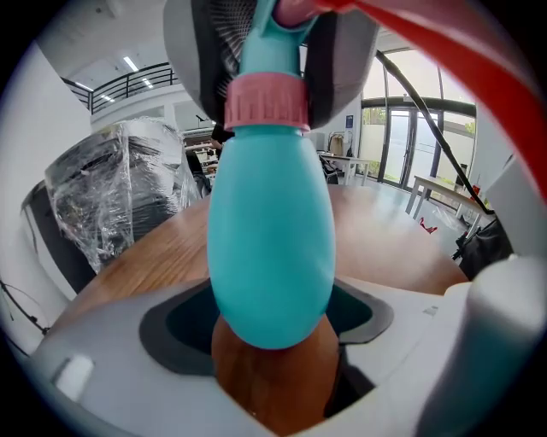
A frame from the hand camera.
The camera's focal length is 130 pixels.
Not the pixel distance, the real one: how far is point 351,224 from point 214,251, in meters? 0.242 m.
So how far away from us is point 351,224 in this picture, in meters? 0.221 m.
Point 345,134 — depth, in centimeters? 361.2 cm.
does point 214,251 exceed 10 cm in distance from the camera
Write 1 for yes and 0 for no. 0
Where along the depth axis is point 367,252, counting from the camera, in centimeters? 15.7 cm.
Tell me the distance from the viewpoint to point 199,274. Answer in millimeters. 137 mm.
